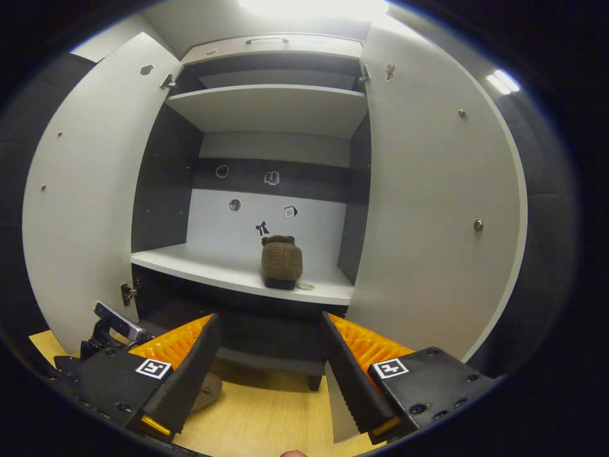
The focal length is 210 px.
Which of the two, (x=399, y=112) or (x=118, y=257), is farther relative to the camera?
(x=118, y=257)

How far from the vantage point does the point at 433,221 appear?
0.497 ft

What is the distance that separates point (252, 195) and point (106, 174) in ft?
1.335

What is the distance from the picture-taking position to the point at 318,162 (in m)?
0.577

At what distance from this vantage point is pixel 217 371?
34.9 centimetres

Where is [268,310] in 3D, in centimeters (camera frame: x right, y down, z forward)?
(-10.1, 27.9, 55.9)

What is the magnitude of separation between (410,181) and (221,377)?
570 millimetres

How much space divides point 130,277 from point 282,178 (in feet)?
1.634

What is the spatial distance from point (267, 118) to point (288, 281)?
47.5 centimetres

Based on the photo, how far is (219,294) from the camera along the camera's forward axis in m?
0.570

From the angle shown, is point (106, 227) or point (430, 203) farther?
point (106, 227)

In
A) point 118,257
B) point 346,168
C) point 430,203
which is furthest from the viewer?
point 346,168

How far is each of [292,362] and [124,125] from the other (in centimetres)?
63.7

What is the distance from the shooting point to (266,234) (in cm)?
58.3

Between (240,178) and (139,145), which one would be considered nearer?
(139,145)

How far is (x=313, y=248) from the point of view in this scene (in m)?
0.591

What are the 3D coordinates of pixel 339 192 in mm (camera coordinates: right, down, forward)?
(104, -121, 585)

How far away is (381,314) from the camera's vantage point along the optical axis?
20.7 cm

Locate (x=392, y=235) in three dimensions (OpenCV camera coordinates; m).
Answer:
(0.107, 0.008, 0.230)

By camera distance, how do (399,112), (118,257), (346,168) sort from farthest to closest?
(346,168)
(118,257)
(399,112)

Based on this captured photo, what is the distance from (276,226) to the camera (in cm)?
58.3

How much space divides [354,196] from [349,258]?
0.569 ft

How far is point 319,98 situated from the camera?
1.212 ft
